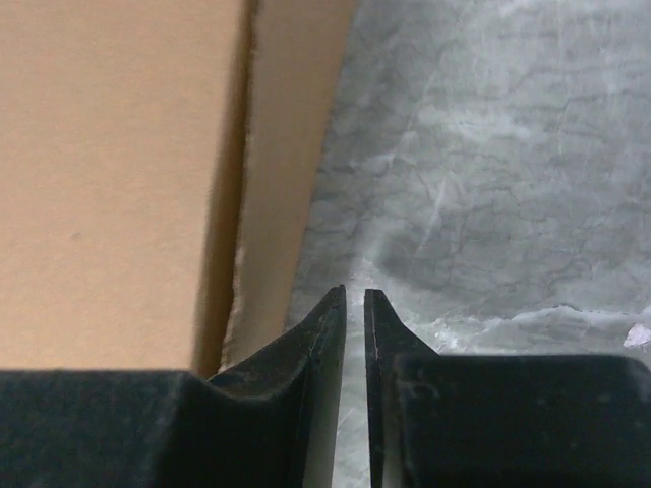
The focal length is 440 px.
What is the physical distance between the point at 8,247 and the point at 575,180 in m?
0.17

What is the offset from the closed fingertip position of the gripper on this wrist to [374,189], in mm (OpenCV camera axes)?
(8, -38, 14)

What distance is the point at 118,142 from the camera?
12.3 cm

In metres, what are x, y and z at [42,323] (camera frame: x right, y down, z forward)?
(-0.085, 0.024, 0.142)

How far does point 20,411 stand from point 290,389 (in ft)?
0.12

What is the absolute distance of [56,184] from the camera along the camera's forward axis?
0.13 meters

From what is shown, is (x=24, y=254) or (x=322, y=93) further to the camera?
(x=322, y=93)

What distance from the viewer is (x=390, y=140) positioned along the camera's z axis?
15.6 centimetres

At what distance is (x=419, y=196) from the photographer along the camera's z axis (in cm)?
15.7

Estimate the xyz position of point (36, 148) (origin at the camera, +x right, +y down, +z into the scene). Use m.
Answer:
(-0.078, -0.026, 0.127)

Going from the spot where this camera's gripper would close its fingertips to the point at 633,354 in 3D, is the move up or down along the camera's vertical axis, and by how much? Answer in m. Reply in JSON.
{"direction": "down", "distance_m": 0.020}

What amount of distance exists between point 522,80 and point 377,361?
0.10 meters

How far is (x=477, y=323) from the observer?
15.9 centimetres

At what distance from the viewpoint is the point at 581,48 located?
4.97 inches

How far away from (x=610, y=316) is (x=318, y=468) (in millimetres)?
116

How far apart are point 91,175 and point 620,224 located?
159mm

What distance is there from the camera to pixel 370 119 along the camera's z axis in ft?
0.52

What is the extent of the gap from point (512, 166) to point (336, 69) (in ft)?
0.23

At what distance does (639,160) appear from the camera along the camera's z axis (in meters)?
0.13

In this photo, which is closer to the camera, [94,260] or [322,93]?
[94,260]

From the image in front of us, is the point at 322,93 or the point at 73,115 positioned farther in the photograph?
the point at 322,93

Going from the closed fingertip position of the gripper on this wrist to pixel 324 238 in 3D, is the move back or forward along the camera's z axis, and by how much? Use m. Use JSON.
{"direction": "forward", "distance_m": 0.026}

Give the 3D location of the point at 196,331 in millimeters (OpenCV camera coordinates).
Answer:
(-37, 26, 134)

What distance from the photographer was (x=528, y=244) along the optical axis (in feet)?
0.48

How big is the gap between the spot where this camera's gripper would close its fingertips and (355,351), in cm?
4.3
